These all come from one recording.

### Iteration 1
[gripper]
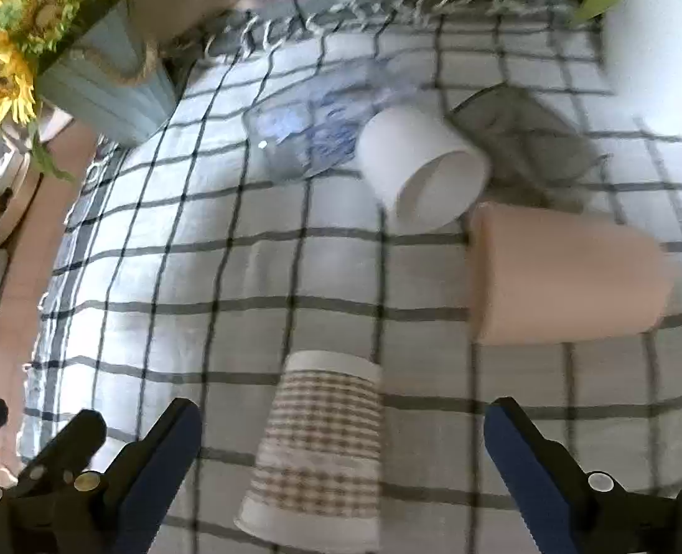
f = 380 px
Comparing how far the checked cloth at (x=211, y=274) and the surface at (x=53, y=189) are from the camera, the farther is the surface at (x=53, y=189).

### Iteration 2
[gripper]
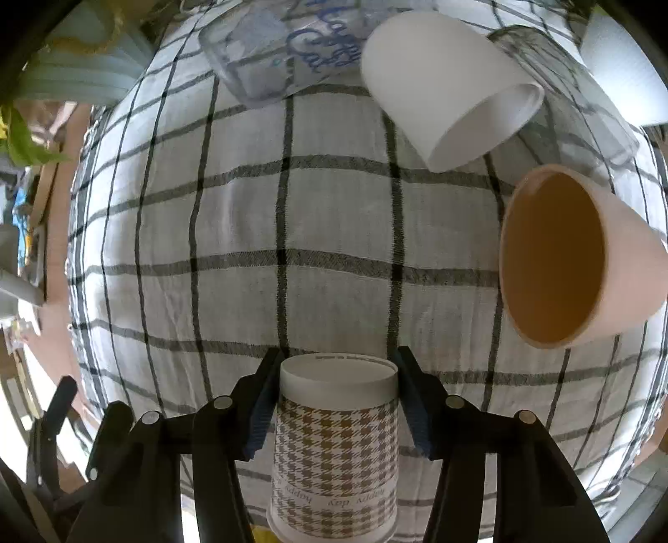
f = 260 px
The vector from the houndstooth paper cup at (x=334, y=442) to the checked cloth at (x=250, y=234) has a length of 111 mm.
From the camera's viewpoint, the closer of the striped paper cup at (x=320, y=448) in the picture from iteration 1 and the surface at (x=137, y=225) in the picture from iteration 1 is the striped paper cup at (x=320, y=448) in the picture from iteration 1.
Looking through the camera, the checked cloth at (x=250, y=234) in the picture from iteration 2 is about 134 mm away.
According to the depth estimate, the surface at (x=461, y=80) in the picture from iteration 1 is 300 mm from the camera.
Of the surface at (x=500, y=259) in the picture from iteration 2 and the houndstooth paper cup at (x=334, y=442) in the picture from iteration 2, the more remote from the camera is the surface at (x=500, y=259) in the picture from iteration 2.
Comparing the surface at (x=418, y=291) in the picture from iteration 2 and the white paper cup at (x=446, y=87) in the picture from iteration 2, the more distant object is the surface at (x=418, y=291) in the picture from iteration 2.
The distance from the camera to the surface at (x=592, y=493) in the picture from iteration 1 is 59 mm.
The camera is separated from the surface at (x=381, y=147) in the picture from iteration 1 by 218 mm.
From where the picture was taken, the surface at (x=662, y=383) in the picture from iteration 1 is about 167 mm away.
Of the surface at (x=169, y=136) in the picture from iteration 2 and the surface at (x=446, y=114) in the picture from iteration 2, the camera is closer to the surface at (x=446, y=114) in the picture from iteration 2.
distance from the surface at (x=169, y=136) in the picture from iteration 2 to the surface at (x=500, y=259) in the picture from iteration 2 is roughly 238 mm
